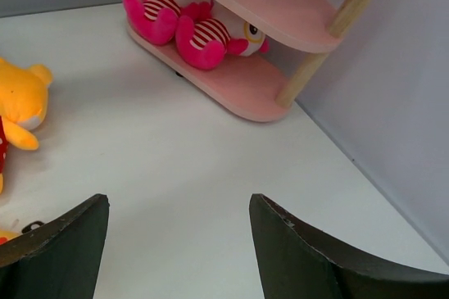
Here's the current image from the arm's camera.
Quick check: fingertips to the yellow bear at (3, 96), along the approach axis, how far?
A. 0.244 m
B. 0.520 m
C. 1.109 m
A.
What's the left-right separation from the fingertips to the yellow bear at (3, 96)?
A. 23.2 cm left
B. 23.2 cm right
A.
